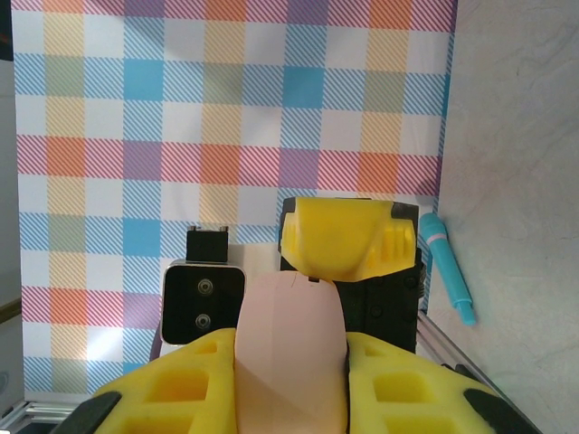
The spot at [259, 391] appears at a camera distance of 6.3 cm.
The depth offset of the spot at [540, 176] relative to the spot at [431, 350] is -29.1 cm.
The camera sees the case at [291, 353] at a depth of 7.3 cm.
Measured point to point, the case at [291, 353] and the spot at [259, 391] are 1.2 cm apart.
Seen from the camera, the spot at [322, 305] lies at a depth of 8.1 cm.
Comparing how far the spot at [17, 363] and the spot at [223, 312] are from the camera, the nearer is the spot at [223, 312].
